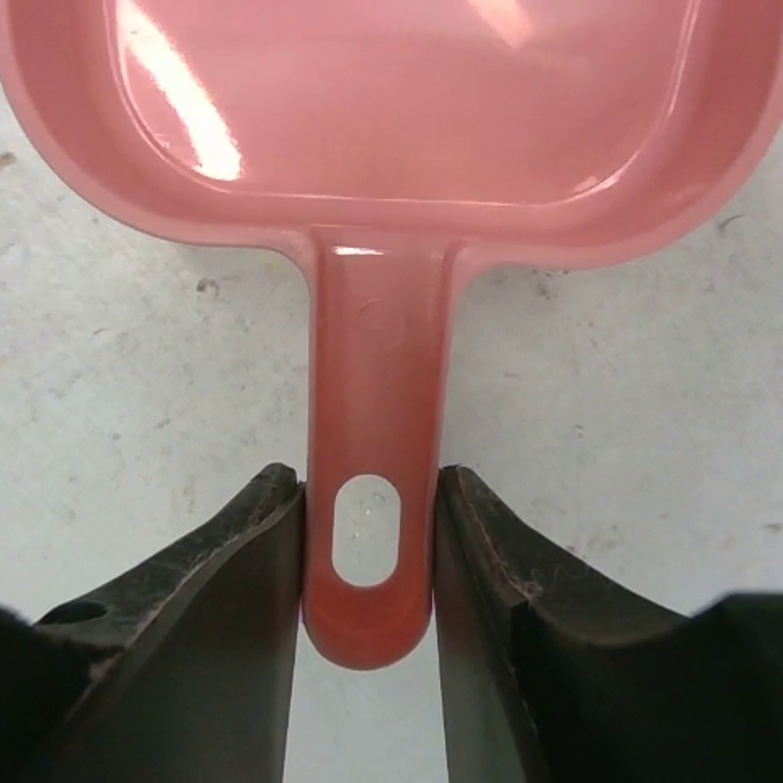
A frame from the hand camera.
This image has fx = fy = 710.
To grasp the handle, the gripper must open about 0.024 metres.
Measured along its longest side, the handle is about 0.081 metres.
